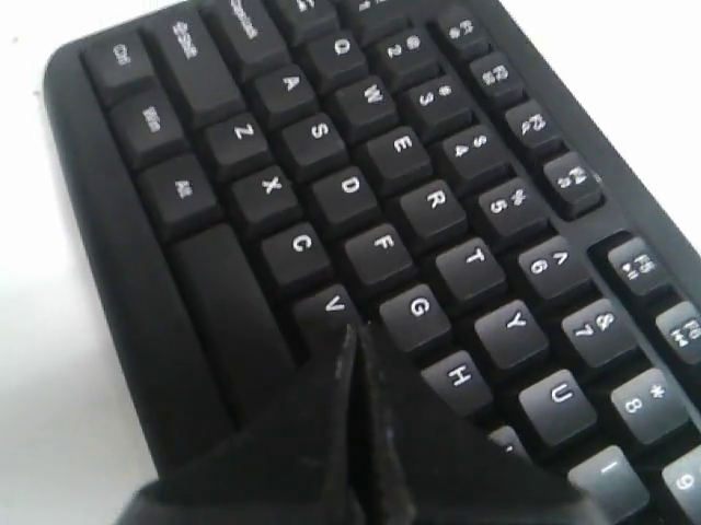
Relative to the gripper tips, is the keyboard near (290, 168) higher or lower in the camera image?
In the camera image, the keyboard near (290, 168) appears higher than the gripper tips.
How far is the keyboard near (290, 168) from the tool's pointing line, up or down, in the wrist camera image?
I'd say 0.040 m up.
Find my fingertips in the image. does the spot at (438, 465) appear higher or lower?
In the image, the spot at (438, 465) appears lower than the fingertips.
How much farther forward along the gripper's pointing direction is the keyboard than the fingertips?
Something like 0.047 m.
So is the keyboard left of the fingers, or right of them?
I'm going with left.
